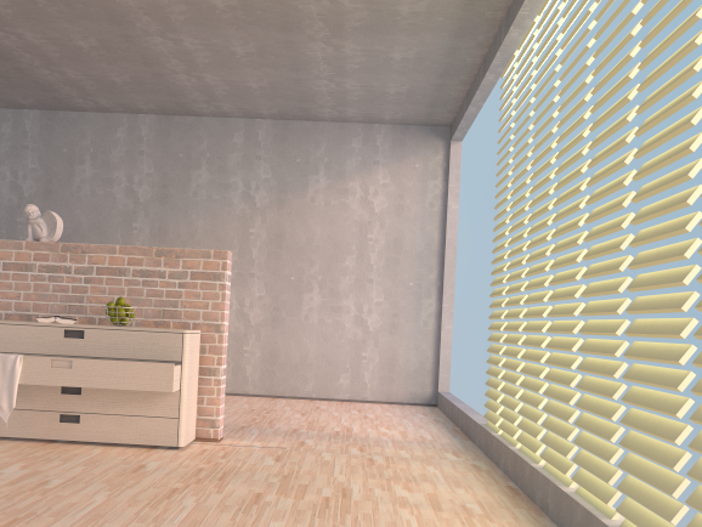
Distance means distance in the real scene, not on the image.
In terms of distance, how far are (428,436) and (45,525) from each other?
12.4ft

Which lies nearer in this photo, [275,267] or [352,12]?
[352,12]

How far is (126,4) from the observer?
6.26 m

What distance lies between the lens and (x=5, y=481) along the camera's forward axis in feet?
13.5

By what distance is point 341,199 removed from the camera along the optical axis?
9.59m

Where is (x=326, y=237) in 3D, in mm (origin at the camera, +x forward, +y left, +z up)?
(9573, 223, 229)

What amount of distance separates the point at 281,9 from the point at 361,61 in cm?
124

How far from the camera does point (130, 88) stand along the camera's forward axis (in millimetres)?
8549

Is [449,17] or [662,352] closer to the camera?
[662,352]

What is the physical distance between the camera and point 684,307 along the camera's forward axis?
2637 millimetres

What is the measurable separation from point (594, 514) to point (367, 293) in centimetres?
627

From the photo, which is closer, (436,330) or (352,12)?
(352,12)

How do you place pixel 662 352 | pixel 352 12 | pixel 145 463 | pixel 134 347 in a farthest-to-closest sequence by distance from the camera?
pixel 352 12, pixel 134 347, pixel 145 463, pixel 662 352

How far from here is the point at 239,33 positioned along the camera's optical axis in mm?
6803

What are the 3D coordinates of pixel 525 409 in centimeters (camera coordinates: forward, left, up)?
(494, -80, -67)

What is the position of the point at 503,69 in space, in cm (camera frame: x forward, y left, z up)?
(690, -95, 121)

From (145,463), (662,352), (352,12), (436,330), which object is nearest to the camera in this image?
(662,352)

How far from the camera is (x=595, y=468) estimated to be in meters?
3.47

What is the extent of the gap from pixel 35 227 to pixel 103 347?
0.98m

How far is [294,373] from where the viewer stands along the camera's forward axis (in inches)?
374

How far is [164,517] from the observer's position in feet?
11.7

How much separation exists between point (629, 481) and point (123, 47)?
523 centimetres

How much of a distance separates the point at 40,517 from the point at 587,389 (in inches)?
73.1
